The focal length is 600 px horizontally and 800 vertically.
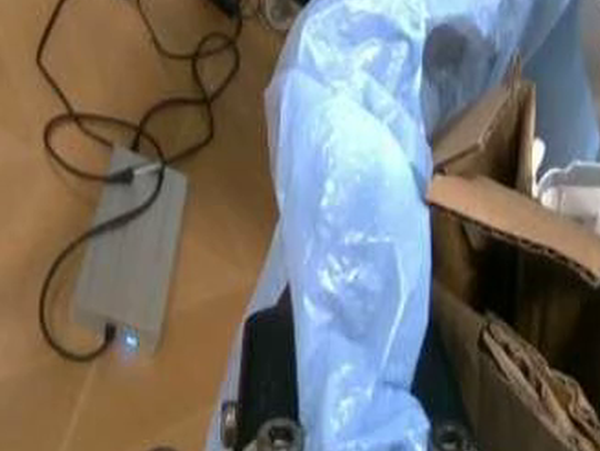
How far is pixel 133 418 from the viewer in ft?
2.813

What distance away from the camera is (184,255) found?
1023mm

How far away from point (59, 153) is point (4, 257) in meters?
0.181

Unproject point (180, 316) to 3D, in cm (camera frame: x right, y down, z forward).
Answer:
(-19.5, 11.2, 96.7)

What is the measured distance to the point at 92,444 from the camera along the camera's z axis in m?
0.816

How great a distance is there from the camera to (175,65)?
1.220 meters

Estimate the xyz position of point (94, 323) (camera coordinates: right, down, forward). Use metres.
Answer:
(-0.313, 0.113, 0.895)

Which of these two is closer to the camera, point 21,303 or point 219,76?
point 21,303

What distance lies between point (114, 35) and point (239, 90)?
0.850 feet

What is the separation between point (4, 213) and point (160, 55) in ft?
1.389

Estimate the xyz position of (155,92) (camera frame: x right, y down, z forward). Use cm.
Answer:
(-28.0, -19.0, 116.4)

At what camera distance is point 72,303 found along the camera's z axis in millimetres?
893

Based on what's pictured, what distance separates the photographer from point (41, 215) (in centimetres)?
94.2

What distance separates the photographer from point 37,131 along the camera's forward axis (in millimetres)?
1011

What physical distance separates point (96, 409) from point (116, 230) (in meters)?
0.219

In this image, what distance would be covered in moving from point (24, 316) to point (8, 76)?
35.9 cm

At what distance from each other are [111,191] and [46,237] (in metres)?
0.114

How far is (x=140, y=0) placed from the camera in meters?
1.261

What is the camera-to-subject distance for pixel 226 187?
113.3 cm
